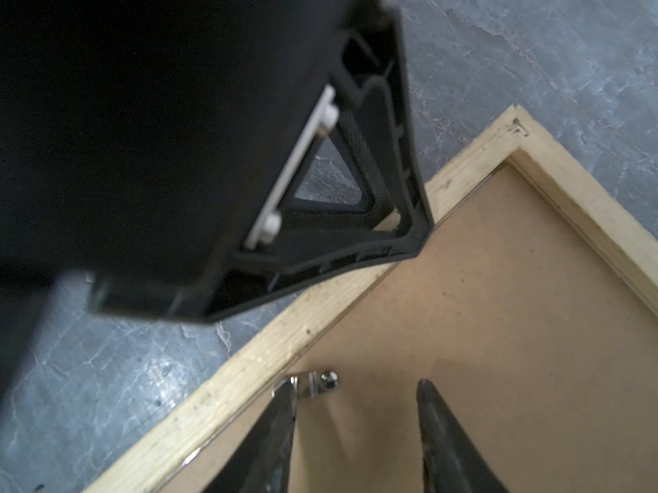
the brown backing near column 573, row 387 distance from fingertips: 0.09 meters
